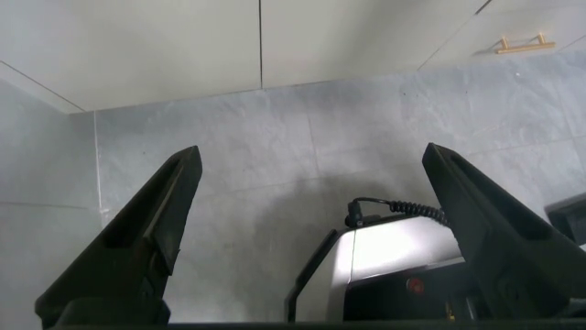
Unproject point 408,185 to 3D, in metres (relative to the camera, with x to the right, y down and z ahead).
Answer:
(0.324, 0.048, 0.818)

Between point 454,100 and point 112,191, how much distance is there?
97.3 cm

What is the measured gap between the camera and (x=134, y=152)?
2.512ft

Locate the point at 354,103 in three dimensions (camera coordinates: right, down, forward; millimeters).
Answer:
(181, -183, 845)

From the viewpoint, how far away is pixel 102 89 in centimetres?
57.7

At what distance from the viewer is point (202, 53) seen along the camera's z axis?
1.702ft

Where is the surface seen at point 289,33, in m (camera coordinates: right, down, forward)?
(-0.001, -0.228, 0.507)

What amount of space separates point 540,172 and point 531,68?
329mm

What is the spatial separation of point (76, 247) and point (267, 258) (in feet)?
1.378

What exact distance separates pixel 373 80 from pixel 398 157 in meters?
0.235

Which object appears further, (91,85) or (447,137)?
(447,137)

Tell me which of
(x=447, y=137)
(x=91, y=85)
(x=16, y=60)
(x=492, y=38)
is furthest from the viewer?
(x=447, y=137)

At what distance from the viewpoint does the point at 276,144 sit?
806 millimetres

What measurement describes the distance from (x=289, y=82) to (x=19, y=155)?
53.7cm

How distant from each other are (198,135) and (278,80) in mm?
265

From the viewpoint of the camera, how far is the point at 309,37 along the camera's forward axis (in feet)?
1.746

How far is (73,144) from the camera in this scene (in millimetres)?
670

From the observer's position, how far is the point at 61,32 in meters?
0.406

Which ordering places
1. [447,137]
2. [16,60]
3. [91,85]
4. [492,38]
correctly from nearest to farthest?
[16,60] → [91,85] → [492,38] → [447,137]

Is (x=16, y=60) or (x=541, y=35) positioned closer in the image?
(x=16, y=60)

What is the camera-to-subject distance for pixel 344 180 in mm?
805

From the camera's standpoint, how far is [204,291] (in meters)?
0.729

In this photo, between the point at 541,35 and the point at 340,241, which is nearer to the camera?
the point at 340,241
